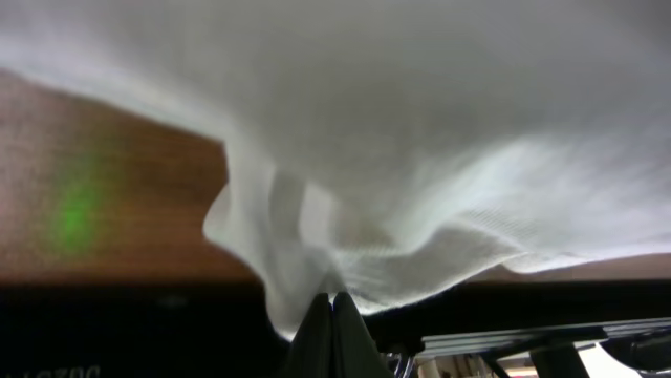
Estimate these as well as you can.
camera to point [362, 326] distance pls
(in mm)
Depth: 73 mm.

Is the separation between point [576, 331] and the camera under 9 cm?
No.

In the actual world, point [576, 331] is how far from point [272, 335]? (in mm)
They're about 165 mm apart.

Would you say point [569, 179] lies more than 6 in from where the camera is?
No.

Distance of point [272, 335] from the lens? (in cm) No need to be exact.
About 12 cm.

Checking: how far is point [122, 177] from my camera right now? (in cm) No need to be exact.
Close to 7 cm.

